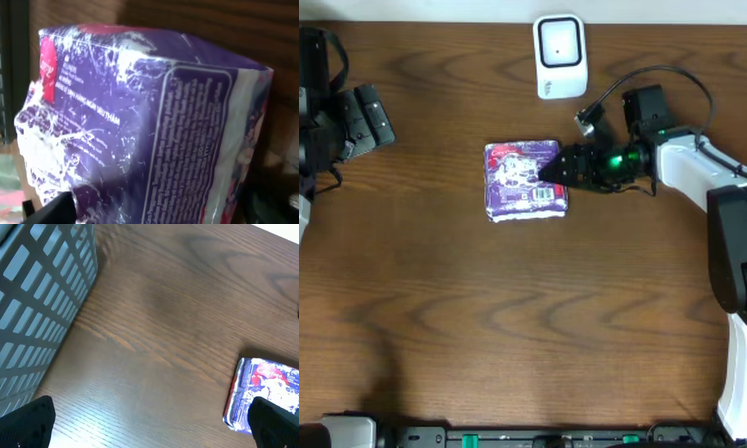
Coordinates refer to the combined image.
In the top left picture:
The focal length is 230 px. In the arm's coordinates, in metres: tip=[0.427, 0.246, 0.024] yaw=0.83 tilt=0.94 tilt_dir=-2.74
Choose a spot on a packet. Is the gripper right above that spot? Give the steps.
Packet: pixel (154, 138)
Going straight down, the gripper lands at: (152, 206)
Gap right in the picture ≈ 0.026 m
Gap up in the picture ≈ 0.033 m
Picture right, in the arm's axes = (cos(yaw), sin(yaw)) = (cos(0.83), sin(0.83)) = (0.675, 0.738)
Picture up, in the arm's axes = (-sin(yaw), cos(yaw)) = (-0.738, 0.675)
Move = gap right × picture right + gap up × picture up = 0.026 × (0.675, 0.738) + 0.033 × (-0.738, 0.675) = (-0.007, 0.041) m
New position = tip + move = (0.427, 0.246) + (-0.007, 0.041) = (0.420, 0.287) m
Distance to move = √((-0.007)² + 0.041²) = 0.042 m
Lined up (within 0.02 m)? 0.042 ≥ 0.02, so no
